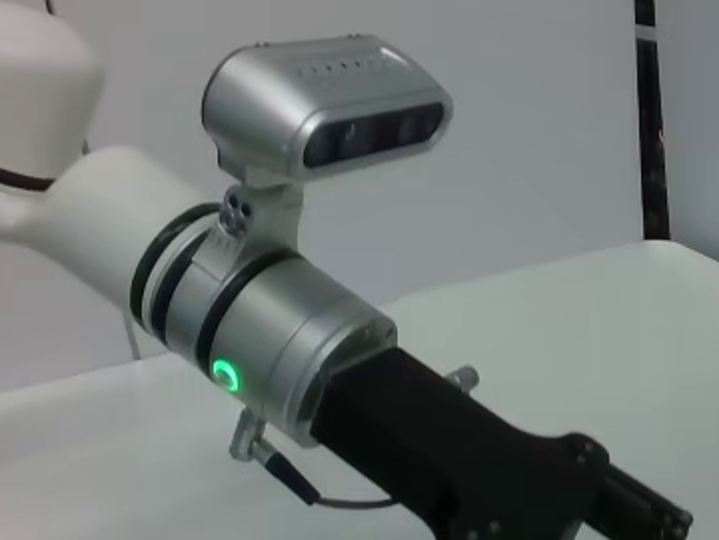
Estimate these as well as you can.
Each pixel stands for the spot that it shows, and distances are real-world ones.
distance from the point at (202,265) to the point at (272,515) is roughly 23.0 centimeters
From the lens, the point at (104,357) is about 84.7 centimeters away.
From the point at (206,407) to the point at (104,357) it is 11.7 centimeters.
Checking the point at (674,399) against the point at (202,265), the one with less depth is the point at (202,265).
Comparing how far the point at (272,515) and the point at (206,407) are from the camera, the nearer is the point at (272,515).
The range from the camera to the point at (104,187) is 45.3 centimeters.
The distance from the camera to the point at (42,267) is 81.4 centimeters.
The Euclidean distance from the point at (674,399) to the point at (42,267) measures 41.3 centimeters.
